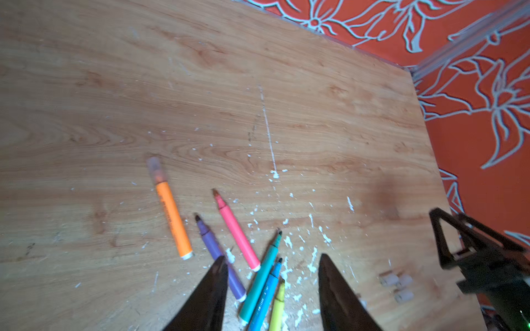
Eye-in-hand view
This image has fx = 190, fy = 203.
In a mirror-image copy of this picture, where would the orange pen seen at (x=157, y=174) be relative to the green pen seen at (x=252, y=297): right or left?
right

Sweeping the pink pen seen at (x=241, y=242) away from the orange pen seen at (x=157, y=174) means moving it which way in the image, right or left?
right

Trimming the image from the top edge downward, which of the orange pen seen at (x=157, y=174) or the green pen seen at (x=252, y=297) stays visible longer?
the green pen

